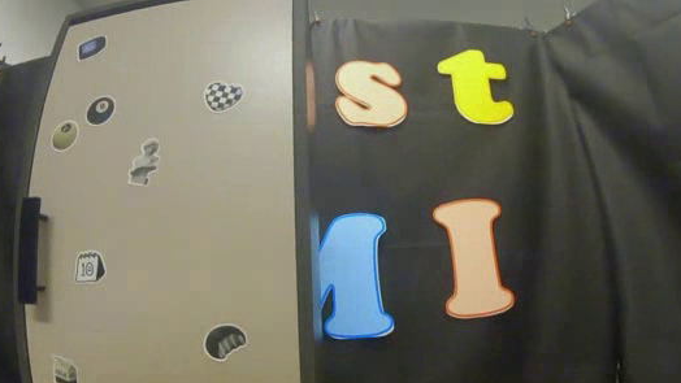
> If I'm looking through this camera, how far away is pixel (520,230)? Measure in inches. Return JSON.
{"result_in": 35.9}
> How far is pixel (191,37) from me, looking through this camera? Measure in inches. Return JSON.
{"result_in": 19.9}
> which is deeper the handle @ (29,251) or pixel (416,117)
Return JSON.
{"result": "pixel (416,117)"}
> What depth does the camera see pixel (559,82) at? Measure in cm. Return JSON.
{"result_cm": 96.1}
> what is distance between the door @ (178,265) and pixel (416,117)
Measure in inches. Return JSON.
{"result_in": 30.7}
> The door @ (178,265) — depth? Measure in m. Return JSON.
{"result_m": 0.417}
